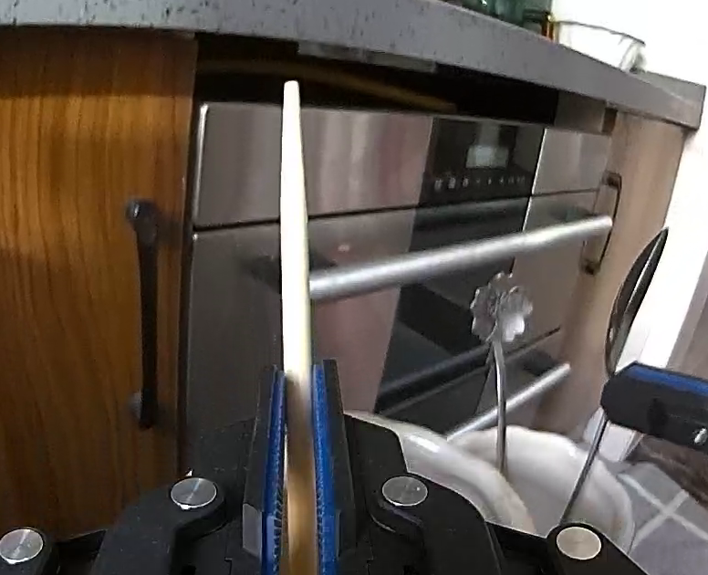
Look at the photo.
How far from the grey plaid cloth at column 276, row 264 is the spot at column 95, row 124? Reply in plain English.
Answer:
I can't spot any grey plaid cloth.
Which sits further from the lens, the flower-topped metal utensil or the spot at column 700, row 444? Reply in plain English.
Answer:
The flower-topped metal utensil, it's more distant.
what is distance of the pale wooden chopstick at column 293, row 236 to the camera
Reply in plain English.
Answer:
15.2 cm.
